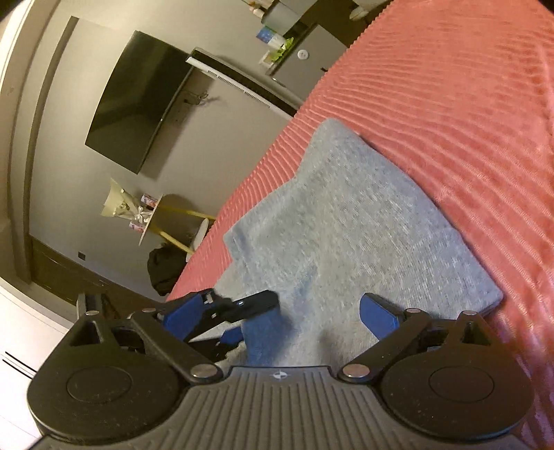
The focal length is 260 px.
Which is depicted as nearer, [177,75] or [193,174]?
[177,75]

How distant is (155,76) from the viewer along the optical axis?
1400 millimetres

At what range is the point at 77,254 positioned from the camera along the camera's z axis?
7.268 feet

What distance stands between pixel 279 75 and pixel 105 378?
4.880ft

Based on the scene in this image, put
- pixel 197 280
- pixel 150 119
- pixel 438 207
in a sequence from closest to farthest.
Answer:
pixel 438 207 → pixel 197 280 → pixel 150 119

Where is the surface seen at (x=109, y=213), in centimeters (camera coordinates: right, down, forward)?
(-135.7, -17.8, 174.1)

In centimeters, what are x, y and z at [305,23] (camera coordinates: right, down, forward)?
(14.0, -118.4, 107.5)

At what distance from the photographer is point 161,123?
5.319 ft

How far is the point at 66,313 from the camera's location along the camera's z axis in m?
2.210

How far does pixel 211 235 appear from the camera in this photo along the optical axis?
677 mm

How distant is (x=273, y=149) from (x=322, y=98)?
161 mm

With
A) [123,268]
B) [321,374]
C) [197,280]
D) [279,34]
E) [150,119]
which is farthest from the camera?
[123,268]

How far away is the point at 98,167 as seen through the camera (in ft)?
5.750

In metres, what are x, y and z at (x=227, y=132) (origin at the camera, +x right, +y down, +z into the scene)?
(-0.400, -0.787, 1.841)

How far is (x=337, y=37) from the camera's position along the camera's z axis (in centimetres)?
113.6

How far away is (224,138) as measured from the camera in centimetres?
186.4

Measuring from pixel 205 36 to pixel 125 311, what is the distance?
2.965 m

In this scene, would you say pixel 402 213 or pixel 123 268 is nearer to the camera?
pixel 402 213

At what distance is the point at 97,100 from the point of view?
1.425m

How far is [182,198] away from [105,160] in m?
0.782

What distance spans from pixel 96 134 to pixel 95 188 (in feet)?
1.745

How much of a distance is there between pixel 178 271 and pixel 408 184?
2125 mm

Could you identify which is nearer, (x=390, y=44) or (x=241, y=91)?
(x=390, y=44)
